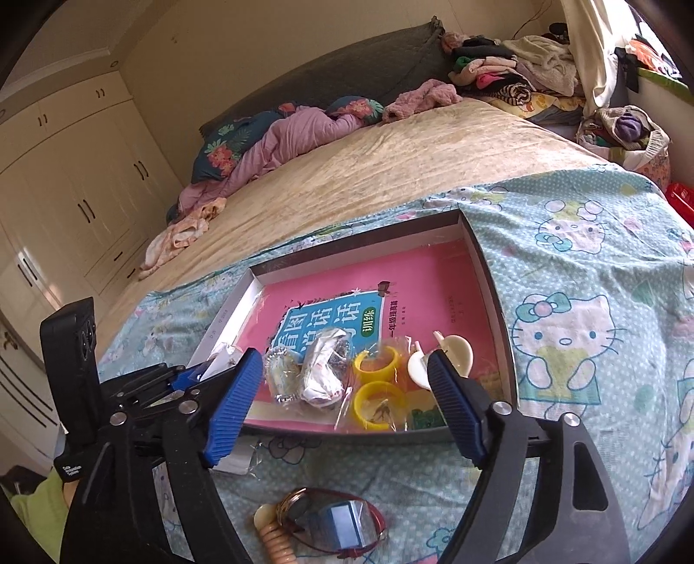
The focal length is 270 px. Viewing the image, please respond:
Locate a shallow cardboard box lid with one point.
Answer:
(490, 282)

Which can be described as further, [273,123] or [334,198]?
[273,123]

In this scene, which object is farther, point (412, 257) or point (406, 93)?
point (406, 93)

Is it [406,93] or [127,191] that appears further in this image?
[127,191]

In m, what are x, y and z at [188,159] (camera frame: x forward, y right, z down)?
(2.190, -1.615, -1.300)

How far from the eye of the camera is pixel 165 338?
15.87 inches

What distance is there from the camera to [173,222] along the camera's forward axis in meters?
1.30

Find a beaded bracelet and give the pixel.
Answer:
[273, 538]

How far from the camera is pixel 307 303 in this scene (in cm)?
31.5

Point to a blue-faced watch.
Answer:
(342, 521)

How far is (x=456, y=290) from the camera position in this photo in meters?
0.23

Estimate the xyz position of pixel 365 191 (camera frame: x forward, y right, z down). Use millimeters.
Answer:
(522, 41, -190)

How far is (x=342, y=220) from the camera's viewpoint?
453 millimetres

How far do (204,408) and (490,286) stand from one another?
19.4cm

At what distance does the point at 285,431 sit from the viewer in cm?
15.2

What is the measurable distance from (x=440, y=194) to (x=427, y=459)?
36.0 centimetres

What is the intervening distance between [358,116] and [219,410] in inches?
59.40

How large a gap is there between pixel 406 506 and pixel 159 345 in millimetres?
470

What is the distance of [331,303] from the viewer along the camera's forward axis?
0.29 metres

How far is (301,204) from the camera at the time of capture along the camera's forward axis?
0.62 metres
